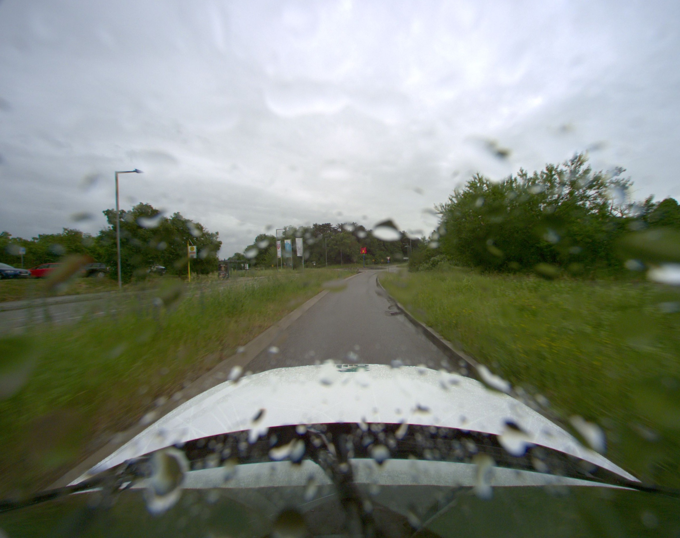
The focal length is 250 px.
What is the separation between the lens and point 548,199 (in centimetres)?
1353

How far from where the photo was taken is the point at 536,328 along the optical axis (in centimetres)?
358

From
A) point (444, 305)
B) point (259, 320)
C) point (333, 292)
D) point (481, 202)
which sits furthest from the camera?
point (333, 292)

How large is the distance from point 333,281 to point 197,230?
16714 mm

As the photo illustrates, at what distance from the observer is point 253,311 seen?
7052 millimetres

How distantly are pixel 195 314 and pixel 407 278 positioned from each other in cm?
1246

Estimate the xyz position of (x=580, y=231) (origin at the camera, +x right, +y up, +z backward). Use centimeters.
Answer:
(863, 129, -933)

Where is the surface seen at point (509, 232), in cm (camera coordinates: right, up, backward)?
(841, 178, -1302)

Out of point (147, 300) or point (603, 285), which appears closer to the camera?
point (603, 285)

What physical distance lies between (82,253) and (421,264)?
41.4 meters

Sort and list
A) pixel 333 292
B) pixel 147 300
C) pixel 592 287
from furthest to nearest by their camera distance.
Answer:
pixel 333 292
pixel 147 300
pixel 592 287

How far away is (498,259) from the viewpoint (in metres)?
16.2

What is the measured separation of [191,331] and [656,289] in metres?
8.16

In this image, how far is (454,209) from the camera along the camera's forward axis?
17.8 meters

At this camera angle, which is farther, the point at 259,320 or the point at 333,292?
the point at 333,292

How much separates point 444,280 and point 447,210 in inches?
319

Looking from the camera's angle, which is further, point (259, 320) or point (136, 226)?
point (136, 226)

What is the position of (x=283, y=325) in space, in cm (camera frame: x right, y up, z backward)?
(-158, -148, -654)

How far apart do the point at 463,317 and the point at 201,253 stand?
28.4 meters

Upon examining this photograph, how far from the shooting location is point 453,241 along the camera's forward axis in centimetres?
1787

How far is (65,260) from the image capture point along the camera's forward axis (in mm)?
28759

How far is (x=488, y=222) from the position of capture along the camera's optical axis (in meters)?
12.1

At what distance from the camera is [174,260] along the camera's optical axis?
2597 cm
